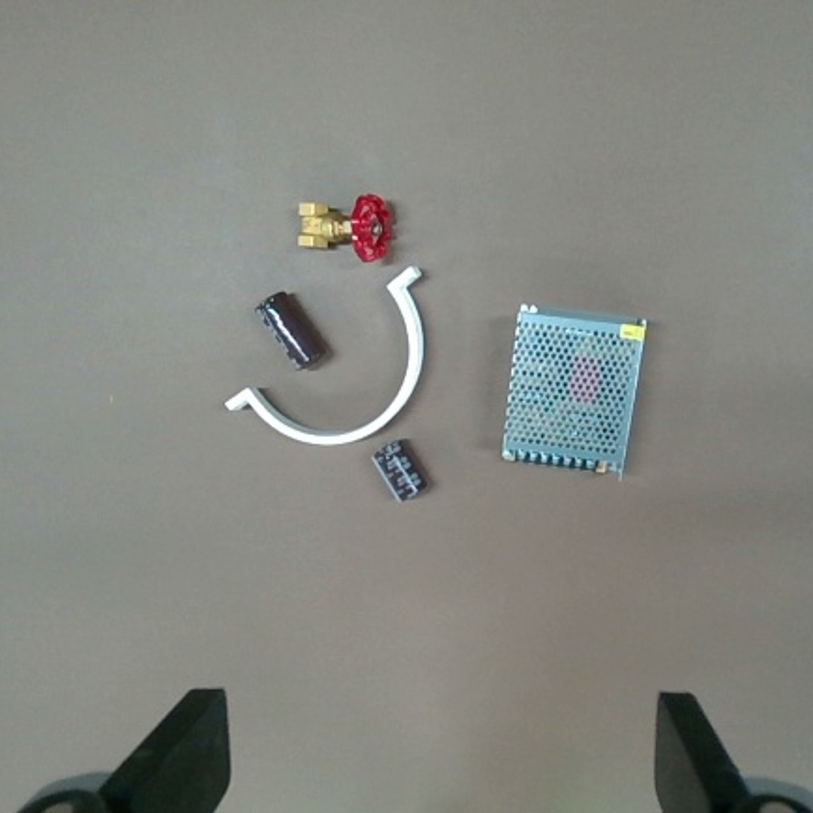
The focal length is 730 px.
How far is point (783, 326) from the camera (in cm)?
58.5
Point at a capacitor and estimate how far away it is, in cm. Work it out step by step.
Location: (283, 317)
Endpoints: (270, 297), (314, 362)
Size in the image = √((314 − 270)² + (362 − 297)²) = 78 px
Physical size ≈ 6.3 cm
Distance from the camera = focal length × physical size / size in the image = 730 × 6.3 / 78 = 59.0 cm
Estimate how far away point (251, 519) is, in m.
0.656
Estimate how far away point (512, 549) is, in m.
0.642
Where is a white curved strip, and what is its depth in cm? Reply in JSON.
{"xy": [250, 398], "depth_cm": 61.0}
